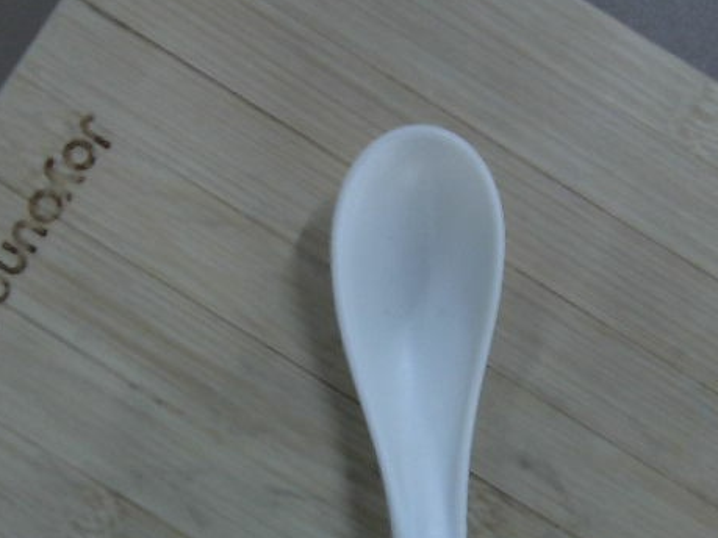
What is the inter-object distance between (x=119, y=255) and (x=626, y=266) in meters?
0.115

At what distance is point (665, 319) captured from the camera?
16.5 cm

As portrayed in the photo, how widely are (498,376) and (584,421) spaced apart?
22mm

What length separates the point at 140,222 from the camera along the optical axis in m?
0.164

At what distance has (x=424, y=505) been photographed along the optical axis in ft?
0.483

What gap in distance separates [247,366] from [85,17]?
88 millimetres

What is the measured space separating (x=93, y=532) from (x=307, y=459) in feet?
0.162

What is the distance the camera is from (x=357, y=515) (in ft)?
0.526

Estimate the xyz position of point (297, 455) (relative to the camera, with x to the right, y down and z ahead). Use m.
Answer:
(-0.014, 0.042, 0.161)

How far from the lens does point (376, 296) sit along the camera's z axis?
15.1 centimetres

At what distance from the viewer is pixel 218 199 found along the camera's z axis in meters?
0.164

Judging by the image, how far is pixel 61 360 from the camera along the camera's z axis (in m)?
0.161

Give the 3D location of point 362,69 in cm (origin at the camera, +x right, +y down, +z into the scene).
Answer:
(0.1, -4.6, 16.7)

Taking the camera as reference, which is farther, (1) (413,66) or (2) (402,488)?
(1) (413,66)

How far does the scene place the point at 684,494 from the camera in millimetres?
162

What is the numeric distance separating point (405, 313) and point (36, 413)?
0.277 ft

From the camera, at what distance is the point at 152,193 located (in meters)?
0.164

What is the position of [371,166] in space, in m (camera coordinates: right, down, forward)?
(0.003, -0.021, 0.150)

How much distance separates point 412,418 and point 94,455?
0.233 ft
